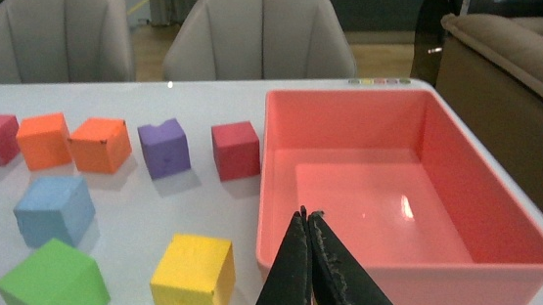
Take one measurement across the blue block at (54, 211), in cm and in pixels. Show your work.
Real span: about 9.2 cm
Opposite edges: (14, 211), (94, 211)
Span in the image = 94 - 14 = 80 px
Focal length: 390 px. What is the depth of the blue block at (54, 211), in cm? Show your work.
Depth = focal length * real span / span in the image = 390 * 9.2 / 80 = 44.8 cm
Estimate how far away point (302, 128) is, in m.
0.608
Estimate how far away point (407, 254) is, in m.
0.443
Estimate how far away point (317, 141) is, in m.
0.618
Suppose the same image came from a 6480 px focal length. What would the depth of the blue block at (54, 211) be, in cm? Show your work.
Depth = focal length * real span / span in the image = 6480 * 9.2 / 80 = 745.2 cm
